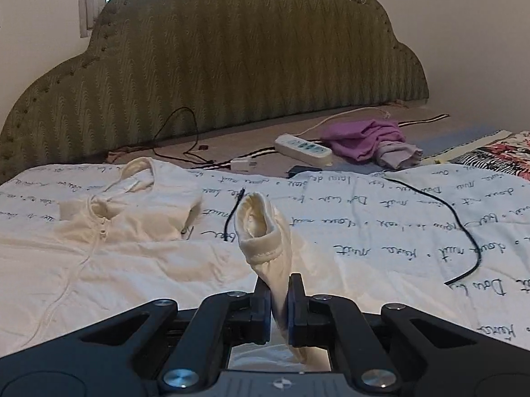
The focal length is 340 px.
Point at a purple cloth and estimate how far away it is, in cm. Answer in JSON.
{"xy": [354, 140], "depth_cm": 86.0}
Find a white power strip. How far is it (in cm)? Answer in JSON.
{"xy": [298, 148], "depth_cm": 84.0}
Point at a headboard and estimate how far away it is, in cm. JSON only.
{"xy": [263, 28], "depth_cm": 109.7}
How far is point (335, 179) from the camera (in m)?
0.57
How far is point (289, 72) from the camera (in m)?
1.23
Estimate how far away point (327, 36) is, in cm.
127.4
